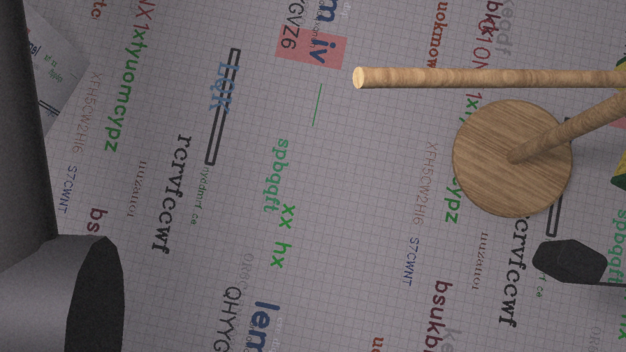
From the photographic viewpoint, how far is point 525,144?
1.903 feet

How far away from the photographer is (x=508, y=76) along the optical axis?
0.30 meters

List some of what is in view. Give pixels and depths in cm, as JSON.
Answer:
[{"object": "plug", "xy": [570, 262], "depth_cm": 41.1}]

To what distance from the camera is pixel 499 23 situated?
0.66 m

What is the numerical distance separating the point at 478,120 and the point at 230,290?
28.3 cm

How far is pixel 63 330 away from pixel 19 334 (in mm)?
14

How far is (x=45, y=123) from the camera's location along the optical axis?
0.63 meters

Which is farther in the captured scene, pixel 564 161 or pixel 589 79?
pixel 564 161

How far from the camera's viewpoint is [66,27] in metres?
0.66

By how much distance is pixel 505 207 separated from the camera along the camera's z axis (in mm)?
625

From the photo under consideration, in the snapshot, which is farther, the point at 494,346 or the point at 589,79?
the point at 494,346

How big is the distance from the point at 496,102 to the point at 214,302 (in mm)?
326

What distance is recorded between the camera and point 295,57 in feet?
2.15

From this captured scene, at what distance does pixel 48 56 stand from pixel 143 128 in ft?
0.37

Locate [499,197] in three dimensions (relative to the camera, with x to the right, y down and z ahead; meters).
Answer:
(0.174, 0.020, 0.626)

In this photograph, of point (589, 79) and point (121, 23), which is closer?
point (589, 79)

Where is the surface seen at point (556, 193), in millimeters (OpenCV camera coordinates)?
(228, 17, 627)

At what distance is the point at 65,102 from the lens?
0.64 meters
